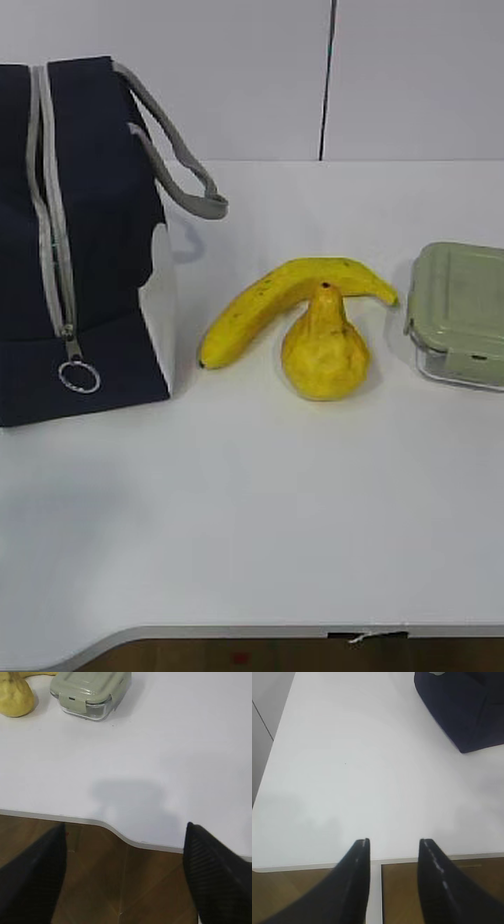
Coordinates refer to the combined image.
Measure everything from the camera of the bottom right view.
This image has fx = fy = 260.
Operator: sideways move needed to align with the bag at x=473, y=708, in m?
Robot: right by 0.113
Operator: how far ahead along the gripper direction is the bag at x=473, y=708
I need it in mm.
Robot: 280
